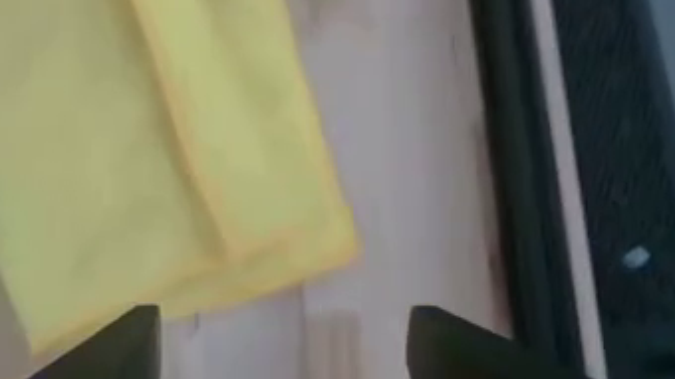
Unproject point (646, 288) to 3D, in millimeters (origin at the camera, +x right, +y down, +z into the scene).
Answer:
(289, 96, 668)

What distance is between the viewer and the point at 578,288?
30.2 centimetres

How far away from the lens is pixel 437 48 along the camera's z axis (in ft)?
1.04

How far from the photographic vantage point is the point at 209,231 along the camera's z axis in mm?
260

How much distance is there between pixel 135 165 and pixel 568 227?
191mm

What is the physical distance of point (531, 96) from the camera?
1.024 feet

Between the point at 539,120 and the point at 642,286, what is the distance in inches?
16.79

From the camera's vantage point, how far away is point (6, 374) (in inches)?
8.68

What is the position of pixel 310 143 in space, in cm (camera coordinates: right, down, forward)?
(-1.3, -2.0, 28.4)

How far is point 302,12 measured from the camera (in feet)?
0.97

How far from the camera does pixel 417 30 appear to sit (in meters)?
0.32

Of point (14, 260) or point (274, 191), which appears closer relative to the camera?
point (14, 260)

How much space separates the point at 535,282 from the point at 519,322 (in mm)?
20

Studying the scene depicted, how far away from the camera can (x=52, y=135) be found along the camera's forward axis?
0.24 m

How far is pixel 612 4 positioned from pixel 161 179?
626 mm

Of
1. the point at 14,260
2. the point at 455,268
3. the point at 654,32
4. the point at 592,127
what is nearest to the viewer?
the point at 14,260

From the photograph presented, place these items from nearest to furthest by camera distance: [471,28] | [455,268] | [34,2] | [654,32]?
[34,2], [455,268], [471,28], [654,32]

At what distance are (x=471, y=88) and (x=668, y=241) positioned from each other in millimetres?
460

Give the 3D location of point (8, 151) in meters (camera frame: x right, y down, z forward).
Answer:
(-0.129, -0.015, 0.237)

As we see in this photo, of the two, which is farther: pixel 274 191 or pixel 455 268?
pixel 455 268

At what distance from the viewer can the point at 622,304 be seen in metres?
0.66

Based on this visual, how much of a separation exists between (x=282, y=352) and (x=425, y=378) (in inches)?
6.61

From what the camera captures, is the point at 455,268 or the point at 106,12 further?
the point at 455,268
